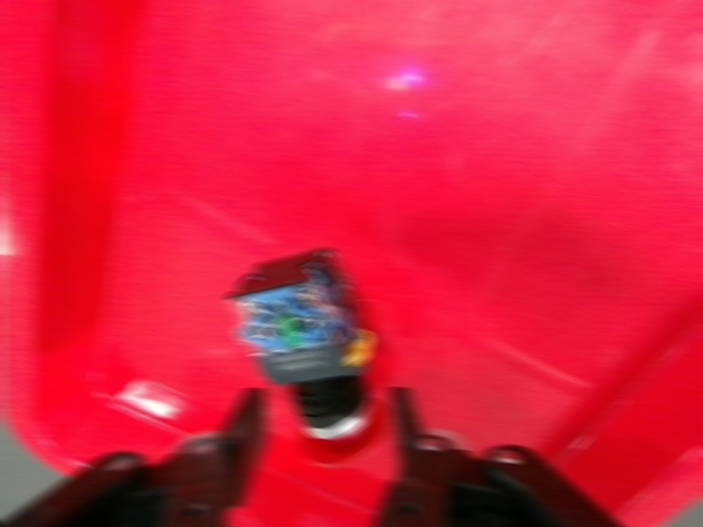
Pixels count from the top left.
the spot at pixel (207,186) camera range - 15.7 centimetres
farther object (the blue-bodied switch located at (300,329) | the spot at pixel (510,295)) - The spot at pixel (510,295)
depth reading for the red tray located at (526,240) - 14.8 centimetres
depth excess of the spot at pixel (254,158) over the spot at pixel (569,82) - 2.4 centimetres
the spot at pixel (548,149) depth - 13.4 centimetres
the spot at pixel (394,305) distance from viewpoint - 16.8 centimetres
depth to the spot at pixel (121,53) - 13.8 centimetres
